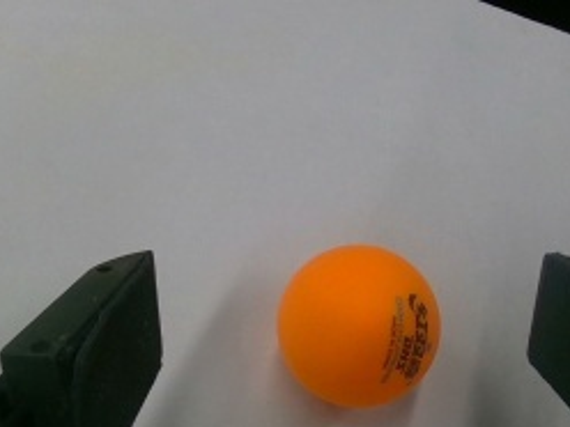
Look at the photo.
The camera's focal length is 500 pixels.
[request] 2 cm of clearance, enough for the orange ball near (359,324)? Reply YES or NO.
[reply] NO
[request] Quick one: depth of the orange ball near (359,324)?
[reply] ~4.2 in
